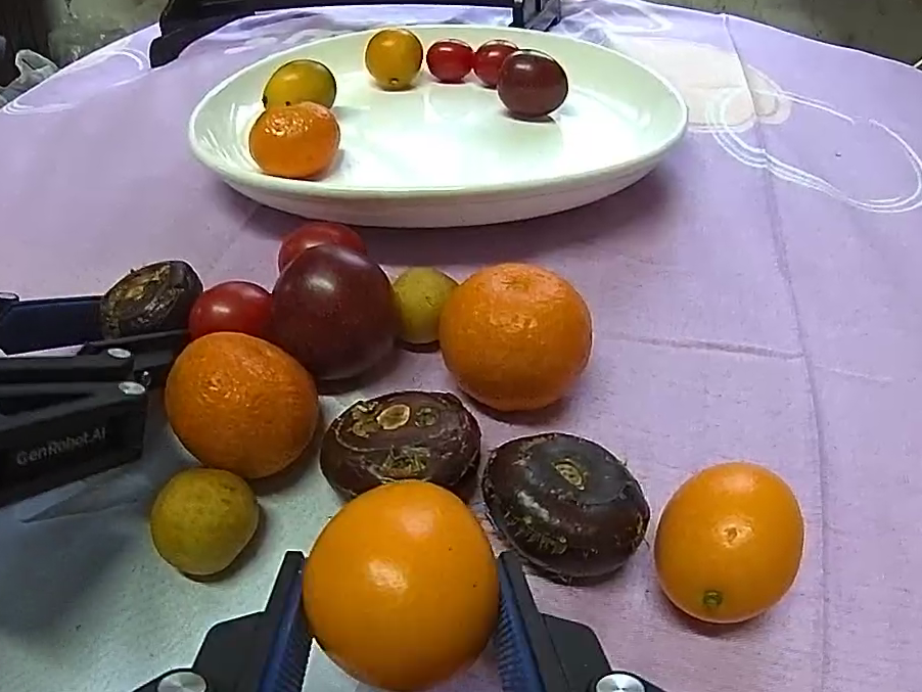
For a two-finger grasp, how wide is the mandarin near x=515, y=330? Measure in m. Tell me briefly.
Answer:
About 0.044 meters across.
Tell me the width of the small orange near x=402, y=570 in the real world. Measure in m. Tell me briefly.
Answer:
Approximately 0.034 meters.
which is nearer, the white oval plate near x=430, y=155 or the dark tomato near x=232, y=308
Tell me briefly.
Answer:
The dark tomato, I think.
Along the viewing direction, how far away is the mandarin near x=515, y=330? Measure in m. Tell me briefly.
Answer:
About 0.171 meters.
